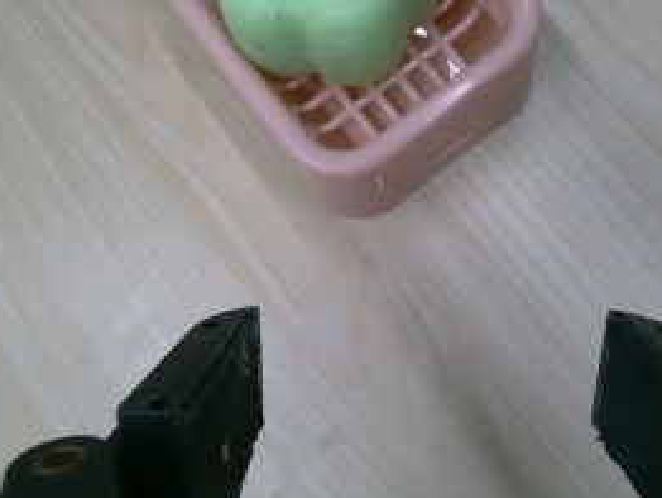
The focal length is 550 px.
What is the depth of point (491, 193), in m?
0.177
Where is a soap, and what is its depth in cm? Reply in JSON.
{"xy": [329, 34], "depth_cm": 14.1}
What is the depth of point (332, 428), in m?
0.173
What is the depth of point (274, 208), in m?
0.187
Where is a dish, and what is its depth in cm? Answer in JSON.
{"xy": [435, 132], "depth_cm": 15.6}
